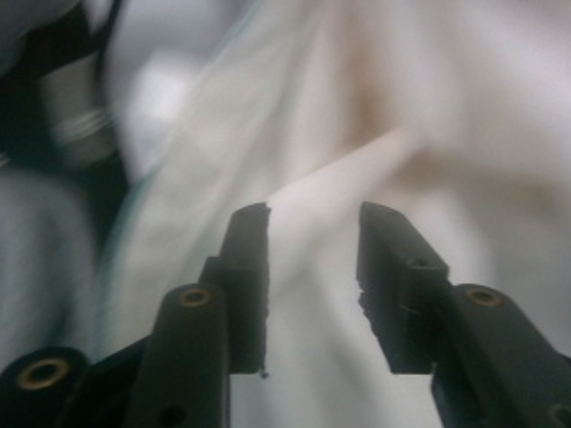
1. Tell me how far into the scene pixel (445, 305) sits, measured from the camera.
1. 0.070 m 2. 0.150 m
1
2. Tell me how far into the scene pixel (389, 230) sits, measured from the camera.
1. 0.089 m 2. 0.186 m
1
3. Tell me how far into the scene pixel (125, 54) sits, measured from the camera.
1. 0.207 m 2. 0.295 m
2
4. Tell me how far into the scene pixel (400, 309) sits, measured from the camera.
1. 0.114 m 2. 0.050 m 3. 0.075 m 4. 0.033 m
3
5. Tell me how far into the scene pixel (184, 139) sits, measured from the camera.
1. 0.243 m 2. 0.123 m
1
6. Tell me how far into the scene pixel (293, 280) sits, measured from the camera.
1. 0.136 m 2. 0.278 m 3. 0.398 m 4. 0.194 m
4
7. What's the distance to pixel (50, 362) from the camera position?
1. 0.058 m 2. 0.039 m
1
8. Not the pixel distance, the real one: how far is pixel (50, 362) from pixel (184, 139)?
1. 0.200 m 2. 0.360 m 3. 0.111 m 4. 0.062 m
1
